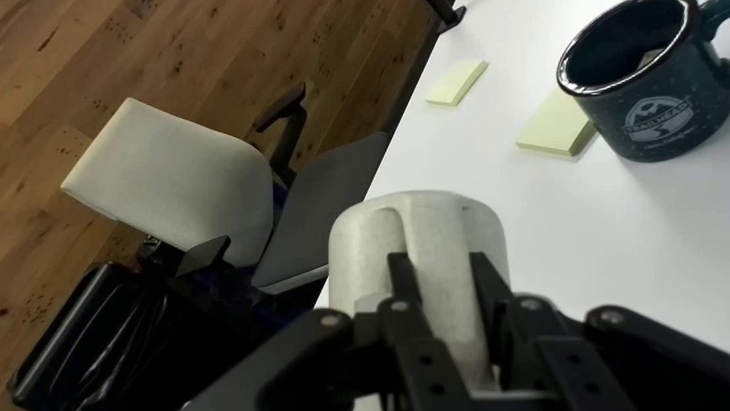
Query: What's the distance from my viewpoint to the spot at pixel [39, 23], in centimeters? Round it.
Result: 185 centimeters
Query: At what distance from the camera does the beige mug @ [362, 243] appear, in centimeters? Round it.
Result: 17 centimeters
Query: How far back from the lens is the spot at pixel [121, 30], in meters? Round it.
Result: 2.05 meters
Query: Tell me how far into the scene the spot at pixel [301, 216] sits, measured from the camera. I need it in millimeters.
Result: 1500 millimeters
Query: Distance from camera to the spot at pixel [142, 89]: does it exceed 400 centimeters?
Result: no
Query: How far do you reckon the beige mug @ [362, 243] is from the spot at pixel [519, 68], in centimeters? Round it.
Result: 54 centimeters
